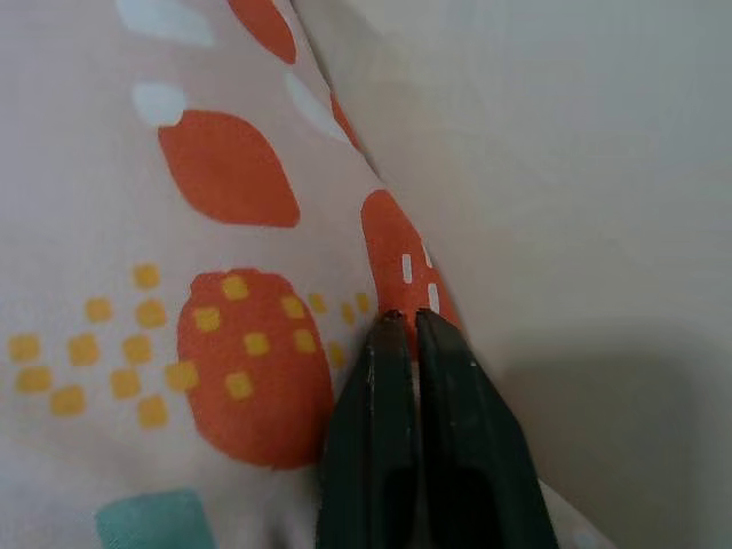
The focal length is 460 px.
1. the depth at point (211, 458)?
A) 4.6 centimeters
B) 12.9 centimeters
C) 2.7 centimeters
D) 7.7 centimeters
D)
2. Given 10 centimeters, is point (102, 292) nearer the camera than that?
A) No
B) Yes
B)
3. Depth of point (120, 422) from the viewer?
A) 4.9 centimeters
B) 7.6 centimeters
B)
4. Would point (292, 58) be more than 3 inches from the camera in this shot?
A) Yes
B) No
A)
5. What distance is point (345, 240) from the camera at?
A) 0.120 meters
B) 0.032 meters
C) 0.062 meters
A)
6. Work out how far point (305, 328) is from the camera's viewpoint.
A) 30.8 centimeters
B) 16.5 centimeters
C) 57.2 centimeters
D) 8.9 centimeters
D)
